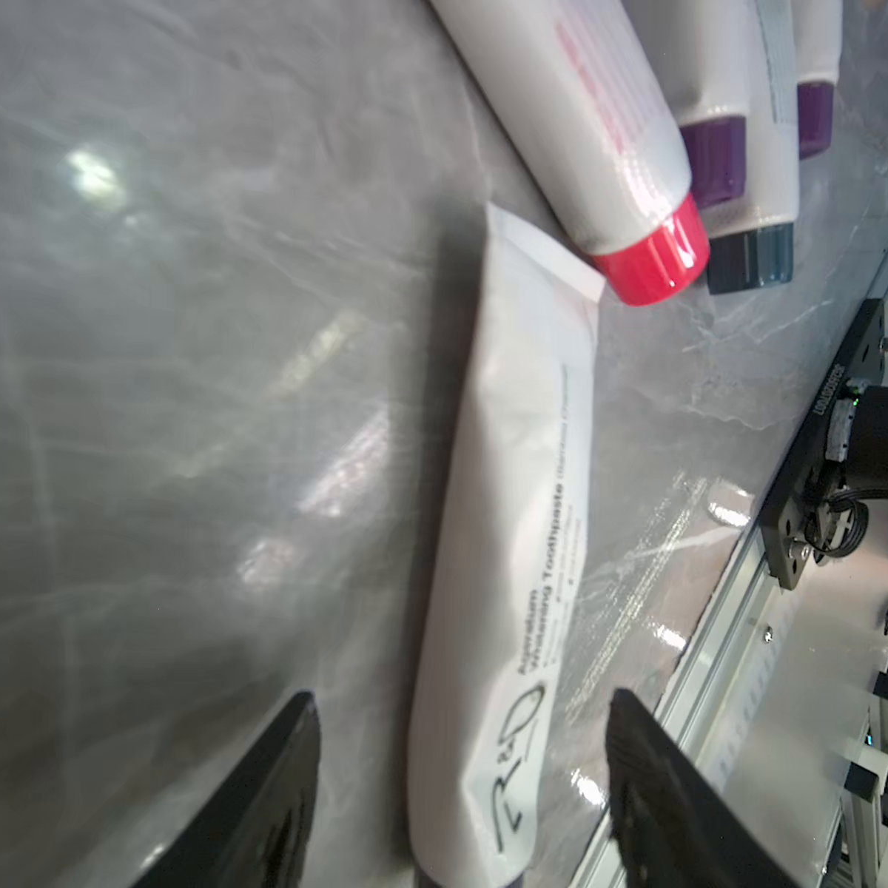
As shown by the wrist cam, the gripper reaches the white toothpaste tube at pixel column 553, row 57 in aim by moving up.
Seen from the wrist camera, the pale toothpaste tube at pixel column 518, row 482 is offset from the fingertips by 1.1 centimeters to the right.
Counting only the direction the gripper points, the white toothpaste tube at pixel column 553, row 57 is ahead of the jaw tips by 5.7 centimeters.
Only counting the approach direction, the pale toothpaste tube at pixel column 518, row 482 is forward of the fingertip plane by 3.1 centimeters.
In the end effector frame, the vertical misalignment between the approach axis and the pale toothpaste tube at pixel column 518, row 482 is 3.0 centimeters up.
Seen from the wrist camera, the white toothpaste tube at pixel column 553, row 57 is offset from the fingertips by 1.7 centimeters to the right.
